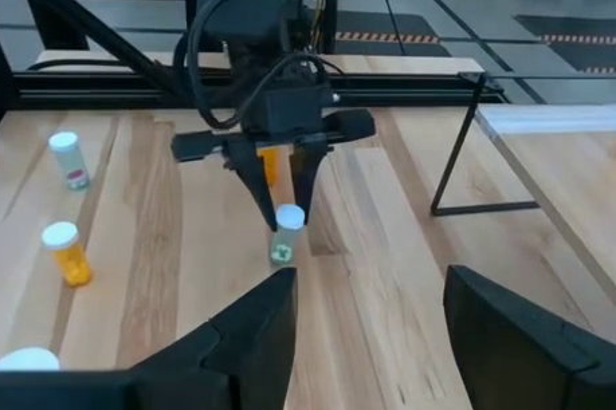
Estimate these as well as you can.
**Question:** Is the small medicine bottle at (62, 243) on the left-hand side of the gripper? Answer in JSON.
**Answer:** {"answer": true}

**Question:** Does pushing the gripper 100 millimetres ahead make its fingertips undershoot the small medicine bottle? Answer in JSON.
**Answer:** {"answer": true}

